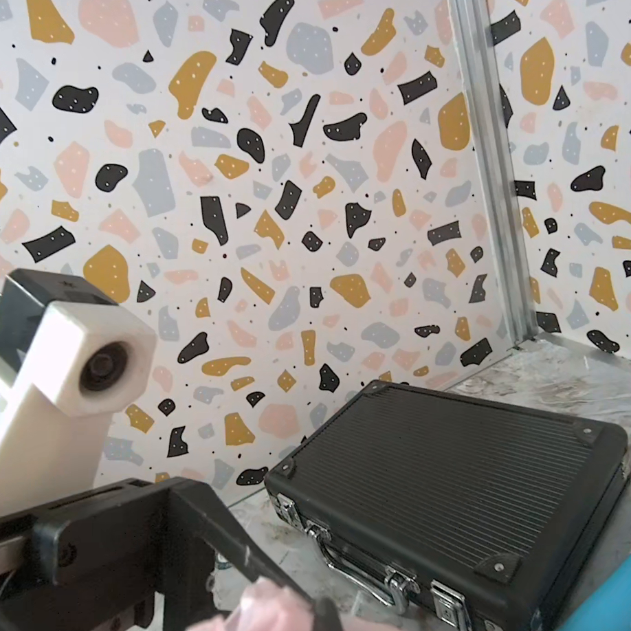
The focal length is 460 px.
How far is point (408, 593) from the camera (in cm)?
37.1
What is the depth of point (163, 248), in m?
0.58
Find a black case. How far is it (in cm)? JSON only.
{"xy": [450, 496], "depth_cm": 39.5}
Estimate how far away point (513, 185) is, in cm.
65.5
